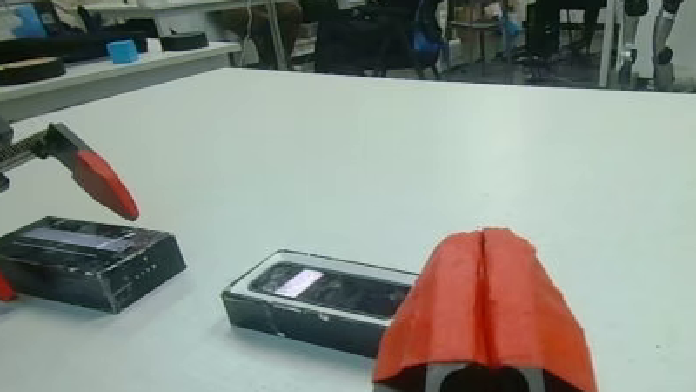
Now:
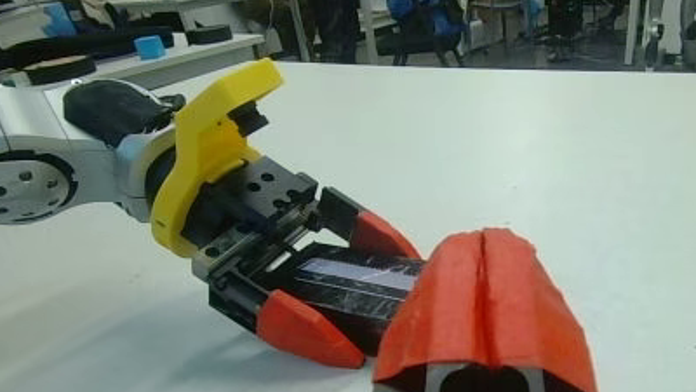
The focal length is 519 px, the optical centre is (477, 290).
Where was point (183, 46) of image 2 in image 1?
[157, 52]
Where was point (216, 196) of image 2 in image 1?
moved
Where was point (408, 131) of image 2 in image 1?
[385, 140]
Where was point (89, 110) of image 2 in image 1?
moved
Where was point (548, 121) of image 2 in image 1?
[525, 134]
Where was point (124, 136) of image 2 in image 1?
moved
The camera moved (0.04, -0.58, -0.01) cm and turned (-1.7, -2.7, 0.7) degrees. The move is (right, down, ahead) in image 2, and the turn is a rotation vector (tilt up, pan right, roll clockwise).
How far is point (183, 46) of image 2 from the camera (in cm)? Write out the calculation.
Same point in image 1: (157, 52)
Lens distortion: small
Without the rotation = (157, 52) rotated by (1.7, 2.7, -0.7) degrees = (183, 44)
Shift in y = 44 − 46 = -2 px, too small to triangulate
Depth ≈ 127.0 cm
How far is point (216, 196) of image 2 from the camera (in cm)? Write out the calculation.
Same point in image 1: it moved, so can't triangulate
Depth ≈ 24.5 cm
